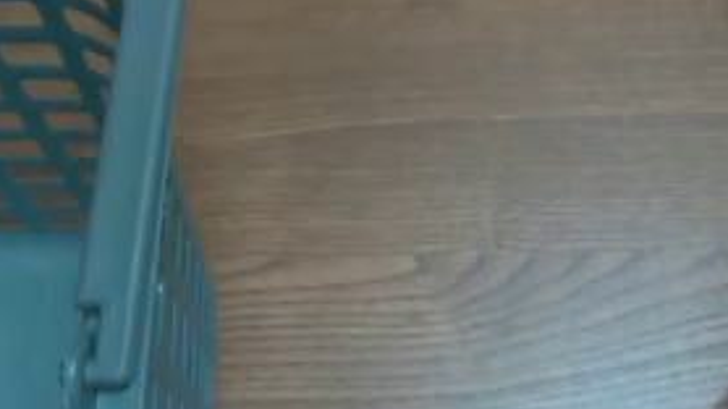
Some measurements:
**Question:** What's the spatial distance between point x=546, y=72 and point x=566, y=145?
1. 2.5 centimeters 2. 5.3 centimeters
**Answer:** 2

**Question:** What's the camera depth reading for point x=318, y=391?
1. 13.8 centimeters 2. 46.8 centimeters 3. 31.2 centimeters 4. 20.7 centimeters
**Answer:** 2

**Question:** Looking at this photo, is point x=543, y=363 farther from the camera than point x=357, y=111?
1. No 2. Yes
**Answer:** 1

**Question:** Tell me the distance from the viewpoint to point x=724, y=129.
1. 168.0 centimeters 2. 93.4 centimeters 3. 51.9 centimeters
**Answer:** 3

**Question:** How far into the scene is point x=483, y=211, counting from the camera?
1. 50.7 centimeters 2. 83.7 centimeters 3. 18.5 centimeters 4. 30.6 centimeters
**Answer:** 1

